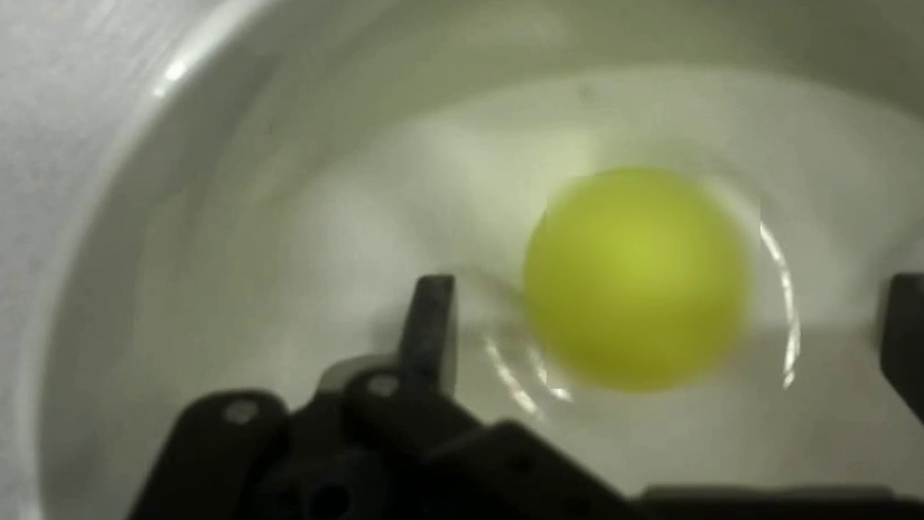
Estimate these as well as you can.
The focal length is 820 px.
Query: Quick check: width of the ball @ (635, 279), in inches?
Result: around 1.7in
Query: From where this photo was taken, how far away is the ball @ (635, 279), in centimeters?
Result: around 14.5cm
